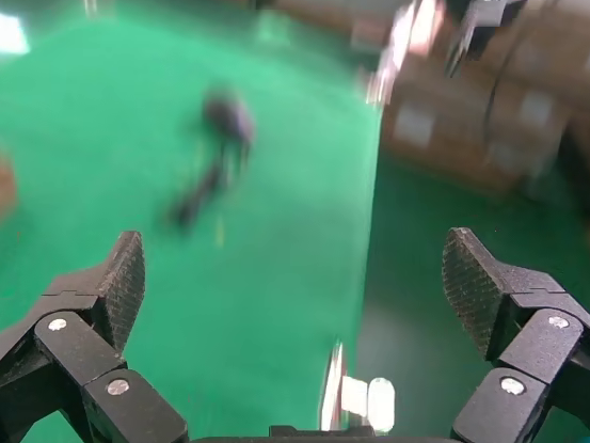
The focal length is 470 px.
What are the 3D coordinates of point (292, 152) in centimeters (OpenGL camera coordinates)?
(-0.3, 7.4, -49.7)

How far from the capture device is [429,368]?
4.082ft

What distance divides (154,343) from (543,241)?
62.72 inches

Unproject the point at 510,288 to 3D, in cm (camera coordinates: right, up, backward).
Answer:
(5.4, -1.7, -12.0)

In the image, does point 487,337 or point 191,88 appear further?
point 191,88

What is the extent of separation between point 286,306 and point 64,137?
278 mm

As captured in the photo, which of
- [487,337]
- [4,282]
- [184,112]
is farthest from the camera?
[184,112]

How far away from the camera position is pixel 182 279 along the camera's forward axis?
0.384 meters

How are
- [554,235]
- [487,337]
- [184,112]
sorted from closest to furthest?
[487,337] < [184,112] < [554,235]

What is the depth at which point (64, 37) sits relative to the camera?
53.7 centimetres

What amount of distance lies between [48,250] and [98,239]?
0.040 m

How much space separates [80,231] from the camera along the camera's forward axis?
387mm

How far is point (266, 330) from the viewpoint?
37.2cm

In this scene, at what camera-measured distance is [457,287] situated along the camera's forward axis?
0.483ft

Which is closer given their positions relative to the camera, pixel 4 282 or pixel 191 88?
pixel 4 282

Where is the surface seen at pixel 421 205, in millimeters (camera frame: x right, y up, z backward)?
(429, 54, -1610)

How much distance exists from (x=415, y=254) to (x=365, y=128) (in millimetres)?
988

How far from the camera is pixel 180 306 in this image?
369 millimetres

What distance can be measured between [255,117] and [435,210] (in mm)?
1209

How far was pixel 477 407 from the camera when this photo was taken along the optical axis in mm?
81

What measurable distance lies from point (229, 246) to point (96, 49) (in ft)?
1.028

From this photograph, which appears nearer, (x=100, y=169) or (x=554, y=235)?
(x=100, y=169)

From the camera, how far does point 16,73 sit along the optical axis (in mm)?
488
